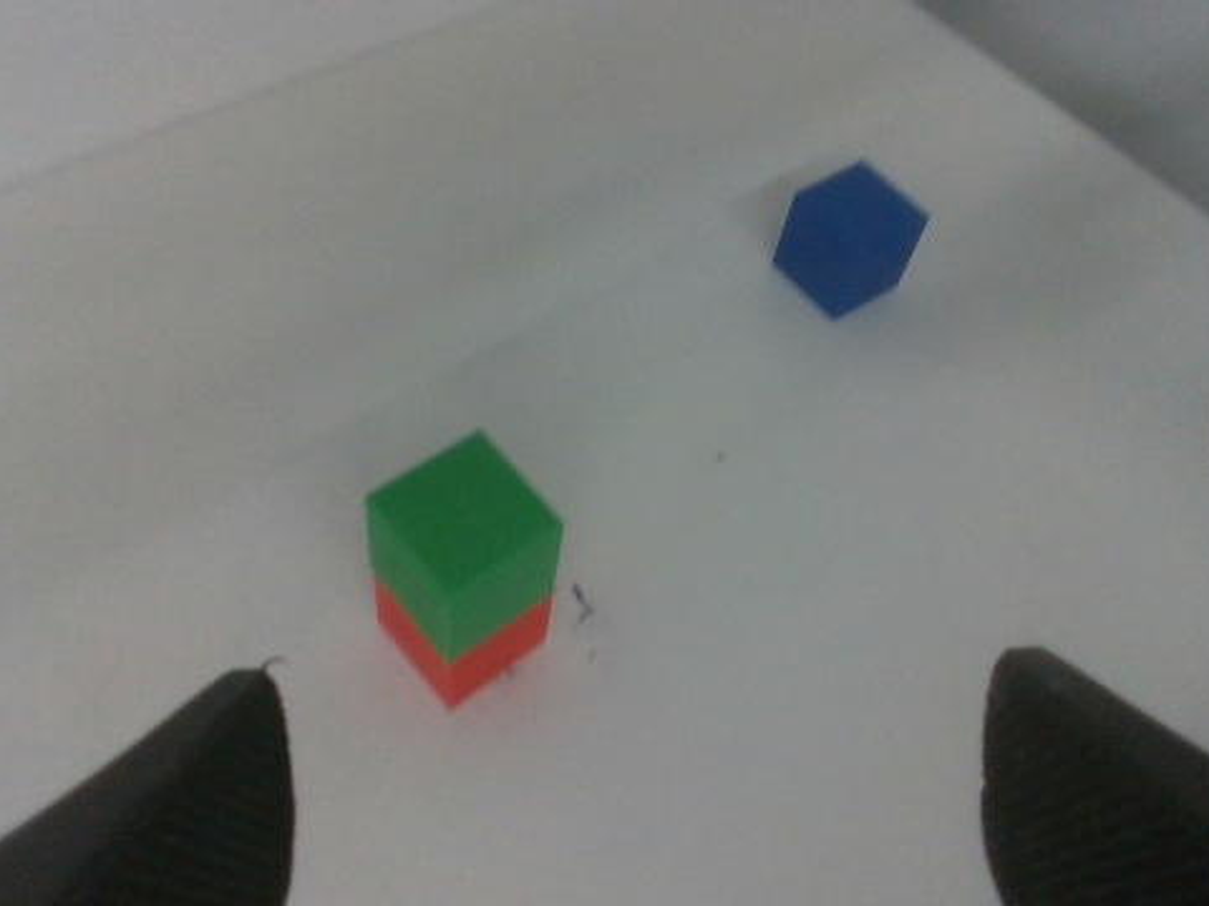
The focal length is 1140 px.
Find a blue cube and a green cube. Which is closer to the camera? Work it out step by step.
Blue cube: at (850, 237), depth ≈ 57.2 cm
Green cube: at (462, 524), depth ≈ 40.2 cm
Depths: 40.2 < 57.2
Closer to the camera: green cube
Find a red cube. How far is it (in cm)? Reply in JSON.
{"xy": [462, 648], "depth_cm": 42.7}
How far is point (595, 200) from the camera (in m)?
0.66
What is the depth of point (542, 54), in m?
0.74
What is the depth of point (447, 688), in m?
0.45
